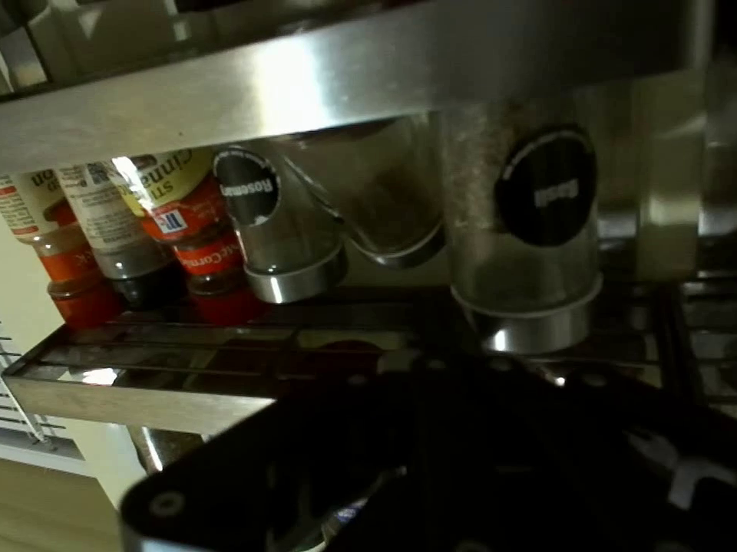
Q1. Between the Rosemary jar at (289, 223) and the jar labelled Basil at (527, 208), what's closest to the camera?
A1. the jar labelled Basil

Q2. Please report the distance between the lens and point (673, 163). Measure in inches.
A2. approximately 8.3 inches

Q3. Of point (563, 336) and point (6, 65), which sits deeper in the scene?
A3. point (6, 65)

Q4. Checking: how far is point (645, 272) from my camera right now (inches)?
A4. approximately 9.2 inches

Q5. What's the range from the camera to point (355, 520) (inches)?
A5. approximately 3.4 inches

